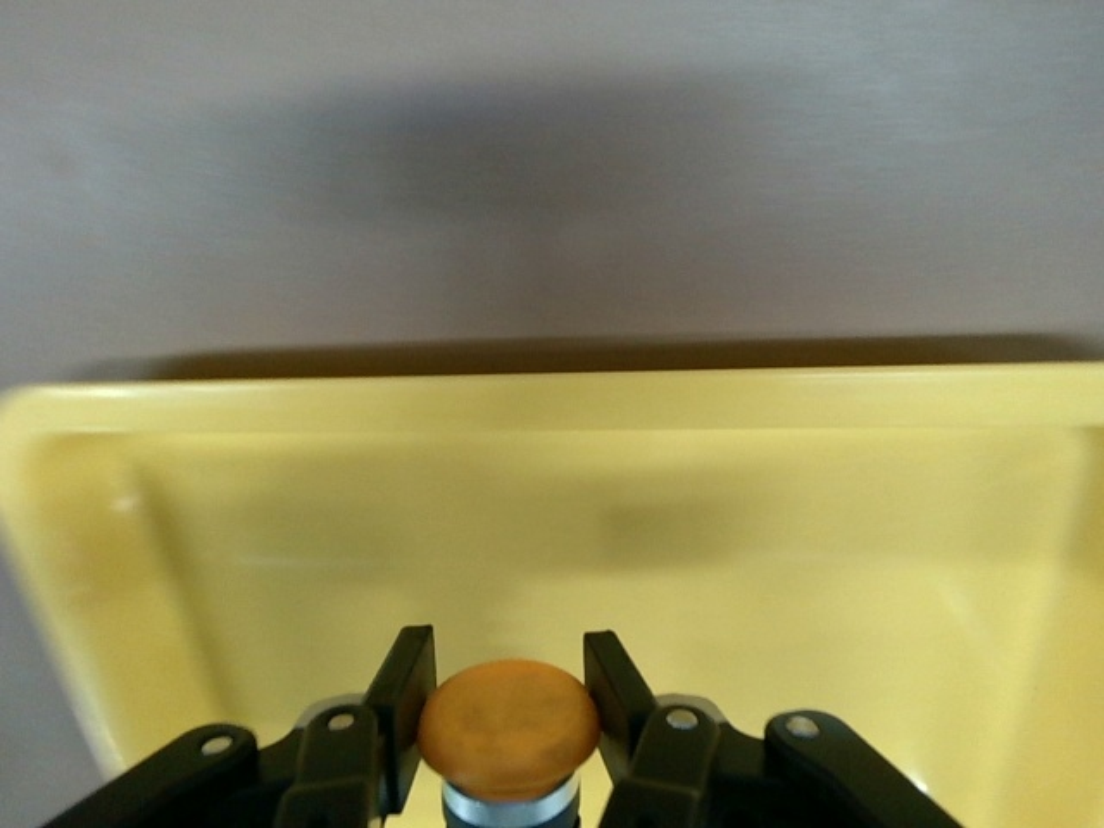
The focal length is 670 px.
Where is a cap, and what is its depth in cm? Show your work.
Location: (509, 725)
Opposite edges: (451, 784), (563, 672)
Size in the image = √((563 − 451)² + (784 − 672)²) = 158 px
Real size ≈ 3.1 cm
Depth = focal length × real size ÷ size in the image = 670 × 3.1 ÷ 158 = 13.1 cm
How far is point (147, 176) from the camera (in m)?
0.181
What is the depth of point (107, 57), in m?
0.171
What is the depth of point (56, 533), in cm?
20.6
